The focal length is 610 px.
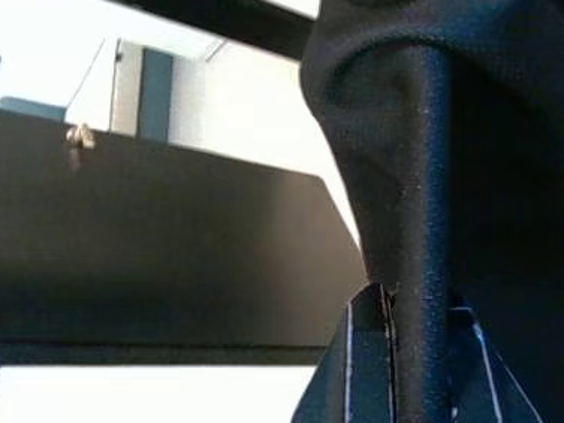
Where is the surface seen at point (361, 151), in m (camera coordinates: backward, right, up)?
(-0.107, 0.014, 0.011)

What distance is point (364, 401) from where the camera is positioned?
0.073 metres

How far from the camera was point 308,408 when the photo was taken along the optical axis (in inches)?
3.07

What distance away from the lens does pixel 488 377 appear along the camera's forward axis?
7.3 cm

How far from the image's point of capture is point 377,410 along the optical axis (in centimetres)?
7.1

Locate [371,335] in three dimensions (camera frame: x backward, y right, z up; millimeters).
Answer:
(-81, 12, -17)

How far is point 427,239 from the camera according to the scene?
0.258 feet

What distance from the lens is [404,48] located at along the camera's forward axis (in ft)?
0.314

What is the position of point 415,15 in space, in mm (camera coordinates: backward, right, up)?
(-96, 21, 32)

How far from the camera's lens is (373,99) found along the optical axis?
0.338ft

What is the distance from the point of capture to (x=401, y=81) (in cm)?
9.6

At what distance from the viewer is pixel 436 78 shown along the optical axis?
9.1 cm
